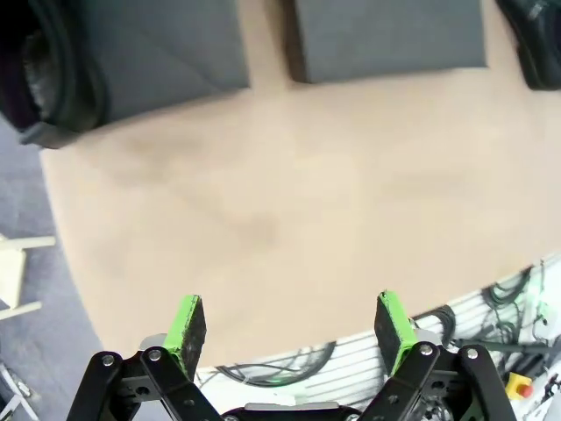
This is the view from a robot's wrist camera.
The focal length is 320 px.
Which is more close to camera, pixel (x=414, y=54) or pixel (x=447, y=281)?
Pixel (x=414, y=54)
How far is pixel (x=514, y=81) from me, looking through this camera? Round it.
Around 34 centimeters
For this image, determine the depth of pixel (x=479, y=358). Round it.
Around 8 centimeters
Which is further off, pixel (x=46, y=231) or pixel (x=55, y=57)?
Pixel (x=46, y=231)
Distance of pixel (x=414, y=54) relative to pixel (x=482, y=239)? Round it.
Around 28 centimeters
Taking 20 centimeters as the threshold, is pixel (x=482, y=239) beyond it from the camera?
Yes
